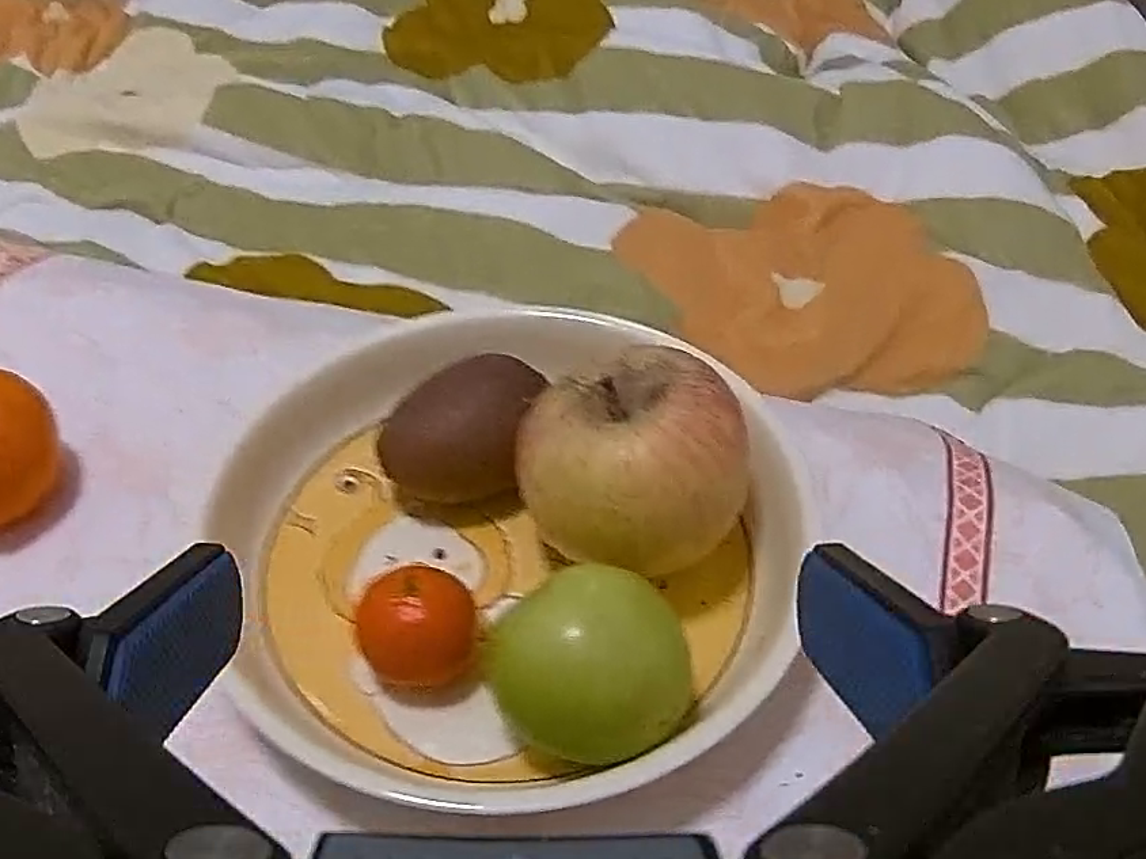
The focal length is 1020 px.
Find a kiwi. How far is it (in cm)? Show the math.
Pixel: (447, 436)
Endpoints: (432, 502), (479, 356)
Size in the image = √((479 − 432)² + (502 − 356)²) = 153 px
Real size ≈ 5.4 cm
Distance from the camera = focal length × real size ÷ size in the image = 1020 × 5.4 ÷ 153 = 36.0 cm
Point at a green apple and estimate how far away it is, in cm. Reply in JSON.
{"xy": [591, 675], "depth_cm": 25.2}
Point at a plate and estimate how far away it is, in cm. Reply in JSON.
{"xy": [304, 510], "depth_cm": 35.3}
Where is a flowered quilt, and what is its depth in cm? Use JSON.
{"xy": [930, 185], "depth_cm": 77.0}
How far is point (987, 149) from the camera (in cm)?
78.1
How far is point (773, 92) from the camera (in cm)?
85.4
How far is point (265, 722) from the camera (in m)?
0.258
